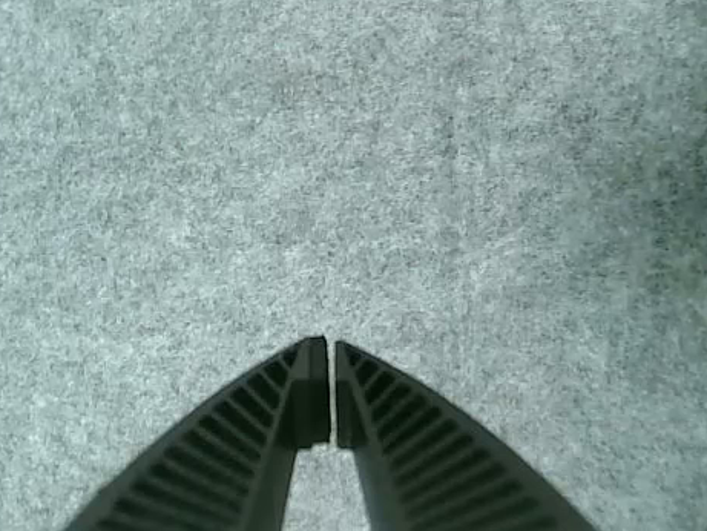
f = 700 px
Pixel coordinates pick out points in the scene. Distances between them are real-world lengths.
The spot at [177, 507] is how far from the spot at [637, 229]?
6.6 inches or so.
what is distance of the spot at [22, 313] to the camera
I'd estimate 10.1 inches.
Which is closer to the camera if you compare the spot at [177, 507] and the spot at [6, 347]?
That would be the spot at [177, 507].
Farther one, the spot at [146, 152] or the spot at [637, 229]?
The spot at [146, 152] is deeper.
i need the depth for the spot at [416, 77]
The spot at [416, 77] sits about 8.7 inches away.
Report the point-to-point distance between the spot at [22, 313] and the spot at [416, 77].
Estimated: 6.5 inches.
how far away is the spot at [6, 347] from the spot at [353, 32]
About 6.6 inches apart.
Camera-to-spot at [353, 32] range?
The spot at [353, 32] sits about 8.9 inches away.
